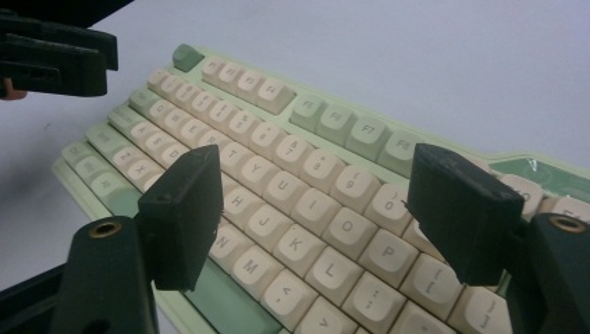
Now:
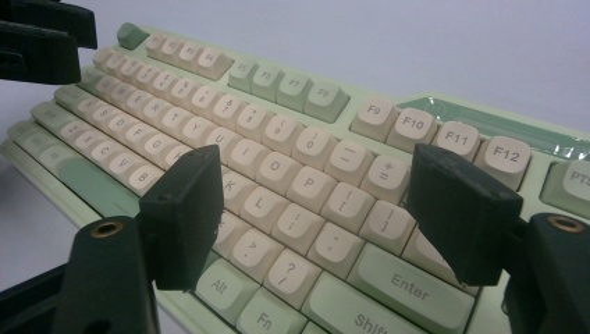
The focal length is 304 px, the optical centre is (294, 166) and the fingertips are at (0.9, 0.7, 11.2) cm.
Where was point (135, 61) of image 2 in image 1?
[191, 87]
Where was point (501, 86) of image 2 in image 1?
out of view
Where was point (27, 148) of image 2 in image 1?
[79, 171]
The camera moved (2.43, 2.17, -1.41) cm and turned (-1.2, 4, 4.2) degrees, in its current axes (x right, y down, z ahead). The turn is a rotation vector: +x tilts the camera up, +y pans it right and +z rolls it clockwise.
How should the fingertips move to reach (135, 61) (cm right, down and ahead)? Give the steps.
In image 1: (191, 87)
Lens distortion: small
With the camera's turn undone = (191, 87) rotated by (1.2, -4, -4.2) degrees = (160, 87)
Disparity in y = 87 - 61 = 26 px
Pixels from centre = 87 - 166 = -79 px
Depth = (focal length * move down - pixels from centre * move ahead) / disparity = (304 * 2.17 - (-79) * (-1.41)) / 26 = (659.68 - 111.39) / 26 = 548.29 / 26 = 21.1 cm
Right of the camera = (x - centre x) * depth / focal length = (135 - 294) * 21.1 / 304 = -11.0 cm
Down from the camera = (y - centre y) * depth / focal length = (61 - 166) * 21.1 / 304 = -7.3 cm
From the fingertips = (right, down, depth) - fingertips = (-11.0, -7.3, 21.1) - (0.9, 0.7, 11.2) = (-11.9, -8.0, 9.9) cm
Between the fingers? no
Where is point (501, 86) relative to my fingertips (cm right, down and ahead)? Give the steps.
In image 1: out of view, so can't triangulate
Depth ≈ 18.7 cm
Right of the camera ≈ 12.9 cm
Down from the camera ≈ -5.0 cm
From the fingertips = (right, down, depth) - fingertips = (12.9, -5.0, 18.7) - (0.9, 0.7, 11.2) = (12.0, -5.7, 7.5) cm
Between the fingers? no
